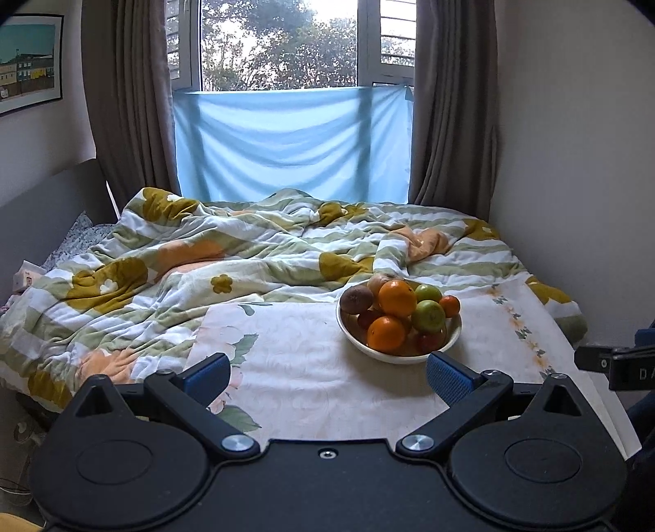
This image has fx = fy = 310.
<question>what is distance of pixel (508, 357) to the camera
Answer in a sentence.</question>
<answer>Along the camera's viewing axis, pixel (508, 357) is 420 mm out.</answer>
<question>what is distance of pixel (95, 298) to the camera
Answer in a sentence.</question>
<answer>Along the camera's viewing axis, pixel (95, 298) is 774 mm out.</answer>
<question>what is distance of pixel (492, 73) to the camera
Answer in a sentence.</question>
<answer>Along the camera's viewing axis, pixel (492, 73) is 1066 mm out.</answer>
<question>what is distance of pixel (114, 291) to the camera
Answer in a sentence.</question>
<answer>Along the camera's viewing axis, pixel (114, 291) is 840 mm out.</answer>
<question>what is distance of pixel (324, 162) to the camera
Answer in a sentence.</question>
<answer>Along the camera's viewing axis, pixel (324, 162) is 1566 mm out.</answer>
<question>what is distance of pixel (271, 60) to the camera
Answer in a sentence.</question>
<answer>Along the camera's viewing axis, pixel (271, 60) is 1248 mm out.</answer>
